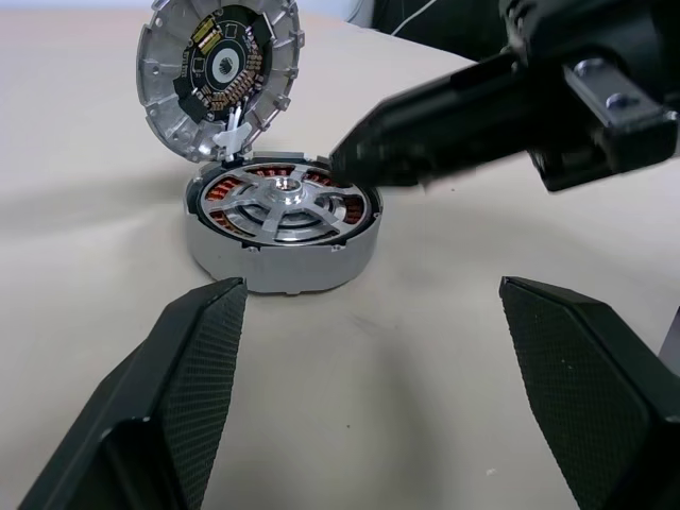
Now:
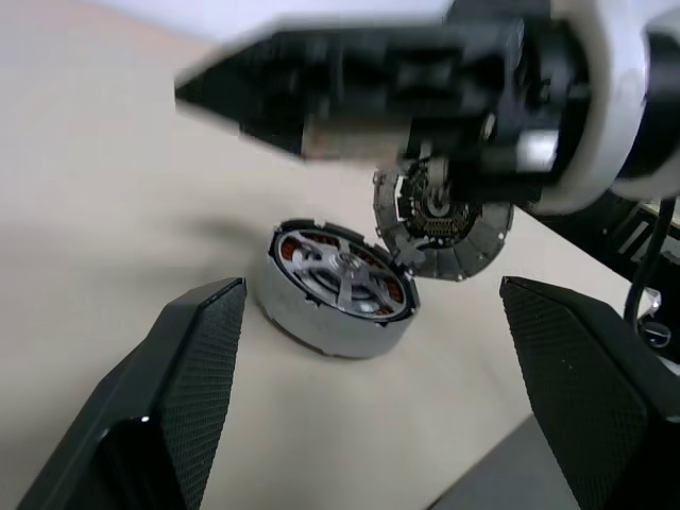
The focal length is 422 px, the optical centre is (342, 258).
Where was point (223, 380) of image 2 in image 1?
on the gripper
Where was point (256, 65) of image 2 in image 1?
moved
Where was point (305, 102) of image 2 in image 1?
moved
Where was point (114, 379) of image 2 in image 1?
on the gripper
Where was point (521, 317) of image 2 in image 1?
on the gripper
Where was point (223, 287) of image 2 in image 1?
on the gripper
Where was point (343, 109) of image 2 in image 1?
moved
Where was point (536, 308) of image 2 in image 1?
on the gripper
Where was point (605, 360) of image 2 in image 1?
on the gripper
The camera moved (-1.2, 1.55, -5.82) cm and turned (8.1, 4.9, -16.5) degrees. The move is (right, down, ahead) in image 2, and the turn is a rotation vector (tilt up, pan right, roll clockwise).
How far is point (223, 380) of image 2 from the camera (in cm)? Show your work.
Same point in image 1: it moves with the camera, so can't triangulate
Estimated depth ≈ 8.5 cm
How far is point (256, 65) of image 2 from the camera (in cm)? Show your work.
Same point in image 1: it moved, so can't triangulate
Estimated depth ≈ 9.7 cm
